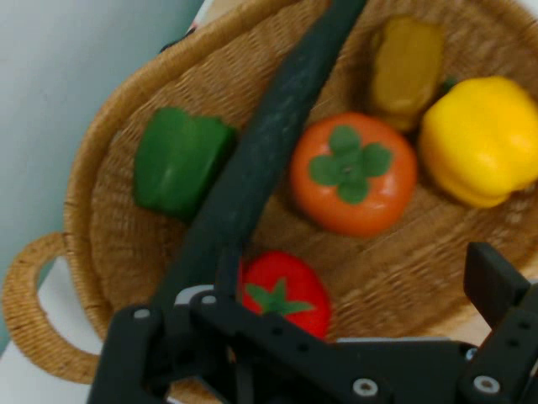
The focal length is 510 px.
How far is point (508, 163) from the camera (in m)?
0.329
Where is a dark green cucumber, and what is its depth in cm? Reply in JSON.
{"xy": [224, 223], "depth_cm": 31.6}
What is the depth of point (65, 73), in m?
0.564
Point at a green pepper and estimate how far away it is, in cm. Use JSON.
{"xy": [183, 151], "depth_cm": 35.3}
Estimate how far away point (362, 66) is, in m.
0.410
